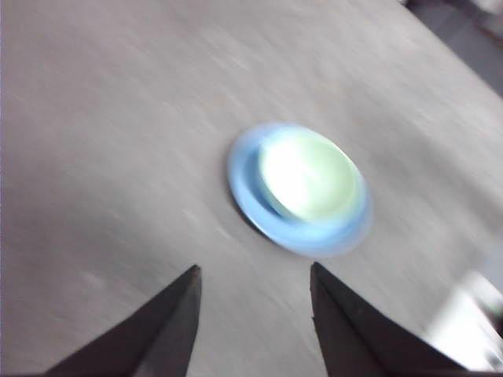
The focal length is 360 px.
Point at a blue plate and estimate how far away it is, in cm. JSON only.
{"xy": [331, 237], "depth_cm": 48.3}
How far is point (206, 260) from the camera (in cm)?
41.6
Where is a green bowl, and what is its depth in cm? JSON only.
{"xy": [310, 177], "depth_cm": 52.4}
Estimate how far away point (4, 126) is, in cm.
42.0
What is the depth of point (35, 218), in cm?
38.1
